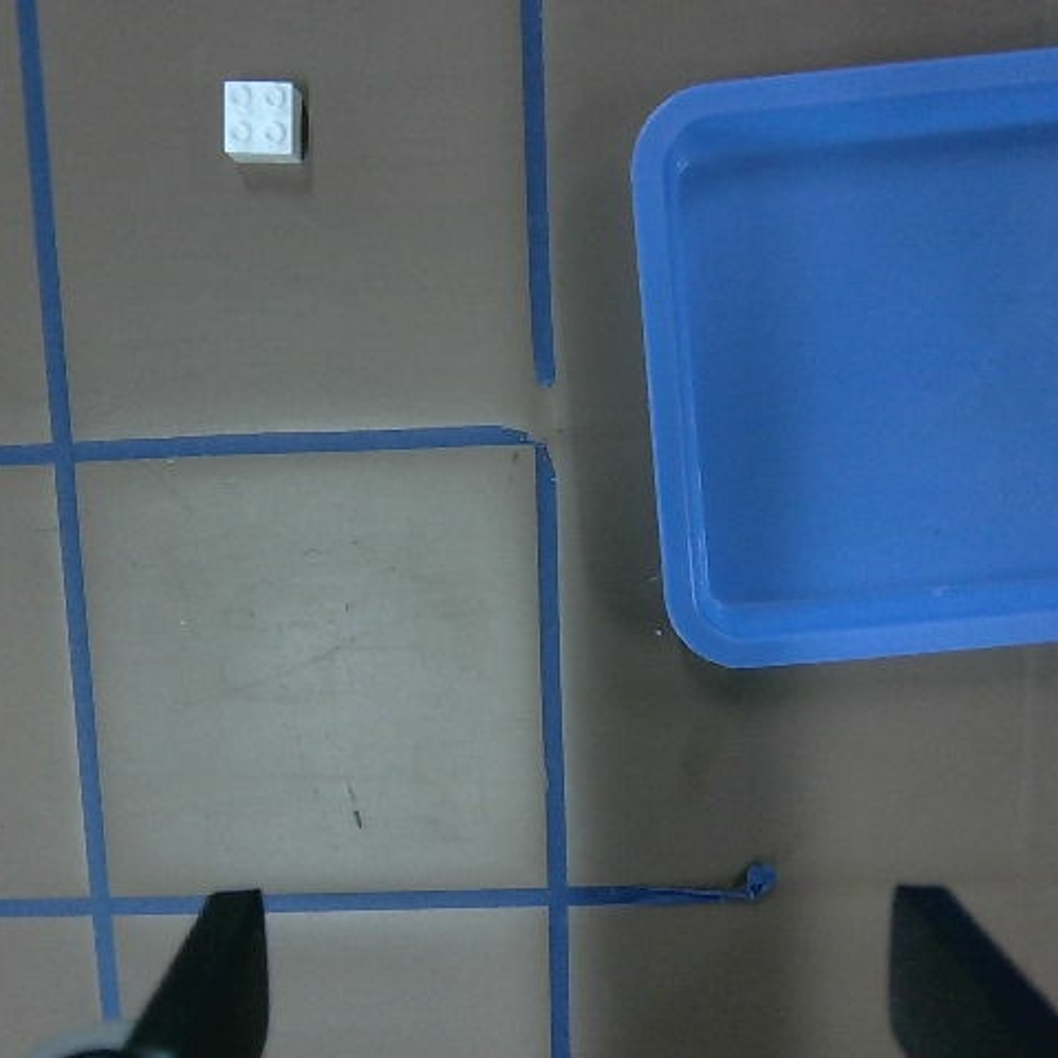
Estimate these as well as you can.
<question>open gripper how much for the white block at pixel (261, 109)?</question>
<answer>3.6 cm</answer>
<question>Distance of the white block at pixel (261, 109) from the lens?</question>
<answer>47.3 cm</answer>
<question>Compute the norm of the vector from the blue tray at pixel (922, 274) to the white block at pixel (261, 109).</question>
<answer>32.1 cm</answer>
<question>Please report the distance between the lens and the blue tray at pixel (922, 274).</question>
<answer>48.8 cm</answer>
